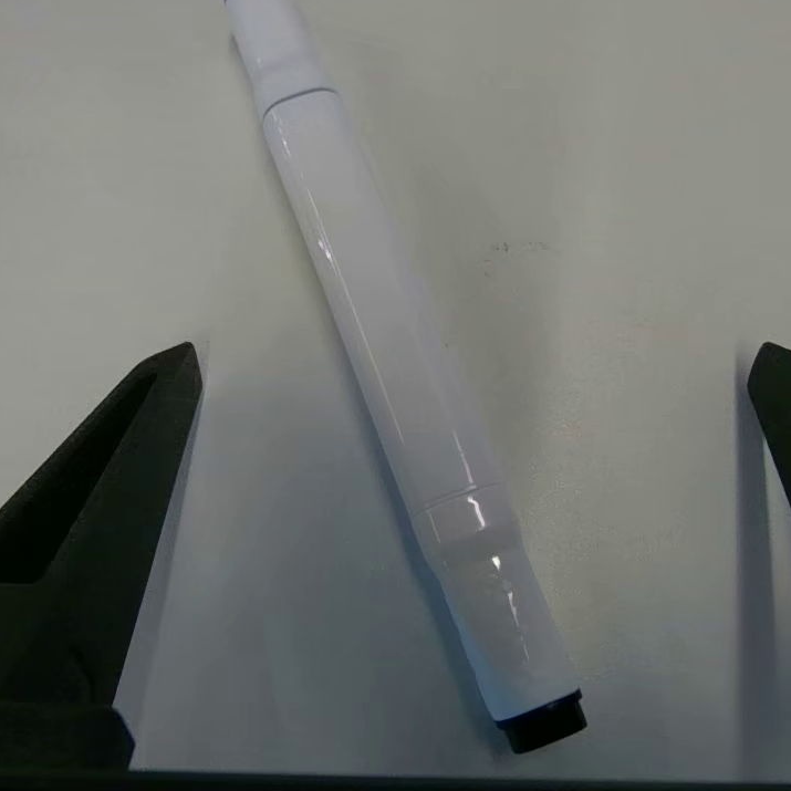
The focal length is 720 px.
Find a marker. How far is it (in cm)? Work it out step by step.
Pixel: (441, 457)
Edges: (357, 380), (442, 348)
Size in the image = √((442 - 357)² + (380 - 348)²) = 91 px
Physical size ≈ 1.6 cm
Distance = focal length × physical size / size in the image = 720 × 1.6 / 91 = 12.7 cm
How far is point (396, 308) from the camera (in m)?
0.128
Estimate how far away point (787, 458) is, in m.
0.113
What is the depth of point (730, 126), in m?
0.160
